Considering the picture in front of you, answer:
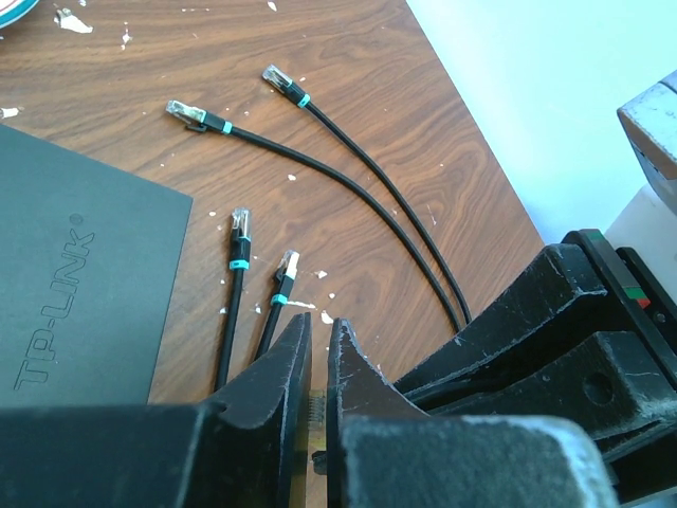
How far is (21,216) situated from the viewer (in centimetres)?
19.1

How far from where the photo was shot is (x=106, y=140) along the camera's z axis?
25.1 centimetres

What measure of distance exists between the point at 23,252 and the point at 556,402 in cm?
22.4

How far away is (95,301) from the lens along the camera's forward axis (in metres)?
0.201

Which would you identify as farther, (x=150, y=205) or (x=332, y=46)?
(x=332, y=46)

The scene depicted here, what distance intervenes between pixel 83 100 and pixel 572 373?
0.291m

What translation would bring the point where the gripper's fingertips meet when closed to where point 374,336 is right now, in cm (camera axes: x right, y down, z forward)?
(3.3, 4.2, 20.1)

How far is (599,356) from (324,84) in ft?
1.195

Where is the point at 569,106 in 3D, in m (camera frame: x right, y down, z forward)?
(0.316, -0.213, 0.576)

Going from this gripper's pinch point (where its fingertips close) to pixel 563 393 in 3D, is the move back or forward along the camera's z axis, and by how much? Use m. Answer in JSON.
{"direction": "back", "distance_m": 0.036}

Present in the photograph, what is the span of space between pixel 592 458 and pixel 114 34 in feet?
1.119

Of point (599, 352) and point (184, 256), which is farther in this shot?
point (184, 256)

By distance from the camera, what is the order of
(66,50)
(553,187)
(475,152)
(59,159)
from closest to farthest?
(59,159) → (66,50) → (475,152) → (553,187)

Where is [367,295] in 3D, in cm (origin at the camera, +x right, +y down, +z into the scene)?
(1.9, 3.3, 35.7)

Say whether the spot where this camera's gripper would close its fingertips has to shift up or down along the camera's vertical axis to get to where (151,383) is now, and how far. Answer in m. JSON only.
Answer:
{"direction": "down", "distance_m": 0.040}

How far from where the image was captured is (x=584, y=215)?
63.8 centimetres

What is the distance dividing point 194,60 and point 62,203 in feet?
0.537

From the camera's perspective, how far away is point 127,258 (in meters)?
0.216

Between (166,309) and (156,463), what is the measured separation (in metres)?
0.194

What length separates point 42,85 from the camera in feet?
0.776

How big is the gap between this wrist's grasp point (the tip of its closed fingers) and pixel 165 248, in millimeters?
128

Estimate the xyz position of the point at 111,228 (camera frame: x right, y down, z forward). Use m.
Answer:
(-0.123, -0.015, 0.215)

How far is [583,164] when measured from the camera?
60.2 cm

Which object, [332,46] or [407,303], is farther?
[332,46]

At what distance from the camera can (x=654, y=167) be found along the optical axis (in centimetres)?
10.1

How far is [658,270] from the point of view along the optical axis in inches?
4.92

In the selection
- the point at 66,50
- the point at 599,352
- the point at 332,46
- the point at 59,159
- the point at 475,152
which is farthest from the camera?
the point at 475,152
